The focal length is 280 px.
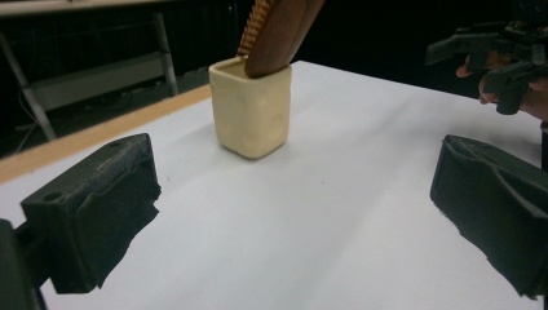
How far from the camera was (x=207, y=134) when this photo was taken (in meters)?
0.426

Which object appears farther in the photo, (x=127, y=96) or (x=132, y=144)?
(x=127, y=96)

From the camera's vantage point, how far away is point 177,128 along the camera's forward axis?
1.455 ft

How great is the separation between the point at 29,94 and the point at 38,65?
34.2 centimetres

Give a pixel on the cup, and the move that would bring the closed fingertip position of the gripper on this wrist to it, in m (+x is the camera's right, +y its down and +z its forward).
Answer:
(251, 109), offset (-0.030, -0.048, 0.214)

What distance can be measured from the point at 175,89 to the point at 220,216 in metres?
1.777

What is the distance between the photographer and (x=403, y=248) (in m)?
0.259

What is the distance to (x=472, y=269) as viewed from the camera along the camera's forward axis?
0.242 m

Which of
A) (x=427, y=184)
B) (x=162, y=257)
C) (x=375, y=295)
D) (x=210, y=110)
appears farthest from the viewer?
(x=210, y=110)

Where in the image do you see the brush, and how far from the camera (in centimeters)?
(278, 31), 27.6 centimeters

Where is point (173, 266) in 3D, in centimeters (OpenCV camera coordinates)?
(-8.6, 9.6, 24.1)

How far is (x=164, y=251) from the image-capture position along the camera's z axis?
254 millimetres

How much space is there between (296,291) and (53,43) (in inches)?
76.07

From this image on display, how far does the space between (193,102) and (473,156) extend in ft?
1.782

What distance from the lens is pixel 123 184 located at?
3.16 inches

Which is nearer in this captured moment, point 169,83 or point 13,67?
point 13,67

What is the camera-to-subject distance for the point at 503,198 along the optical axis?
0.066 meters

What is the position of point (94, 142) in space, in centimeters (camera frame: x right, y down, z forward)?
(-26.6, -1.9, 41.4)

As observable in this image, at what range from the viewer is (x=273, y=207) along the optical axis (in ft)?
0.993
